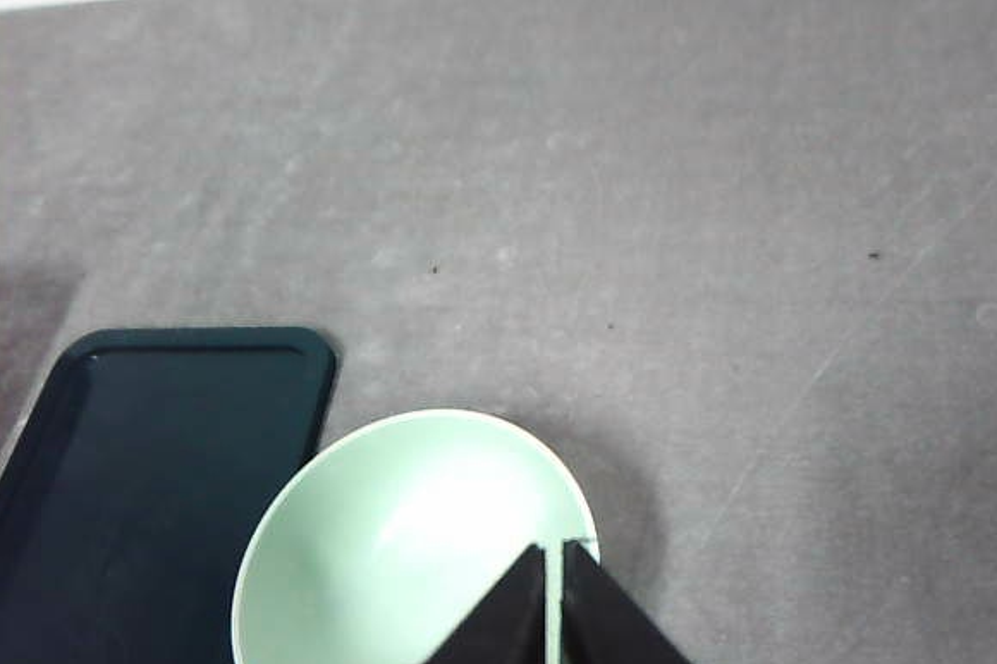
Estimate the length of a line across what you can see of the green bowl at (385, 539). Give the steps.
True span ~ 13.8 cm
Edges: (232, 612), (594, 540)
Span in the image = sqrt((594 - 232)**2 + (612 - 540)**2) = 369 px
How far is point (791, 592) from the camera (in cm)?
30.9
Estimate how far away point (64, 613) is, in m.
0.356
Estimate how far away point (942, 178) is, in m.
0.398
